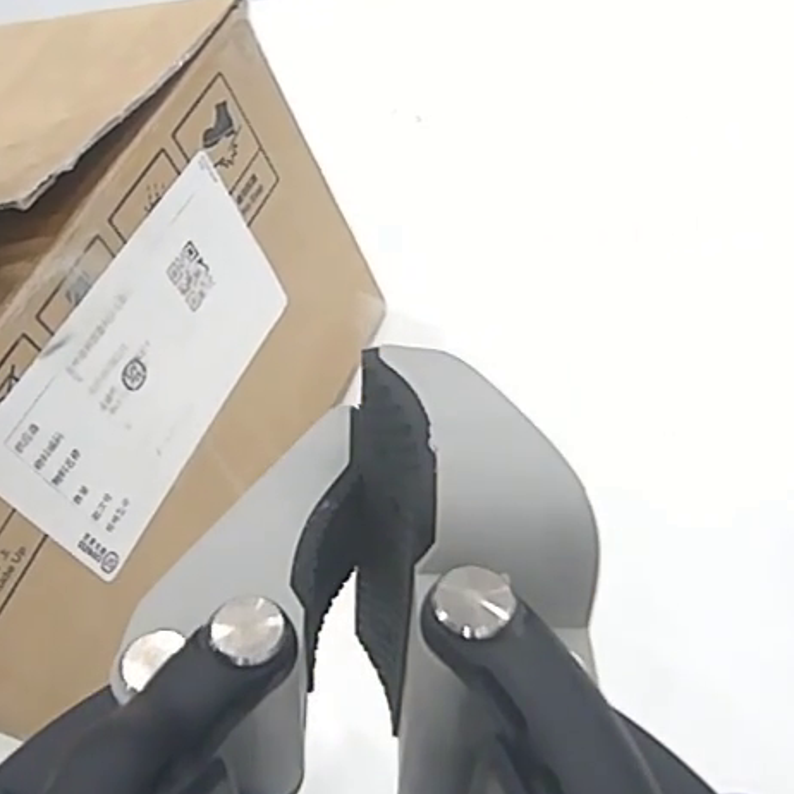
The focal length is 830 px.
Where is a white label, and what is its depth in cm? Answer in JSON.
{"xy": [85, 447], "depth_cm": 25.9}
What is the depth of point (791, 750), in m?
0.244
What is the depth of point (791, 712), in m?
0.250
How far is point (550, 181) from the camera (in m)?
0.417
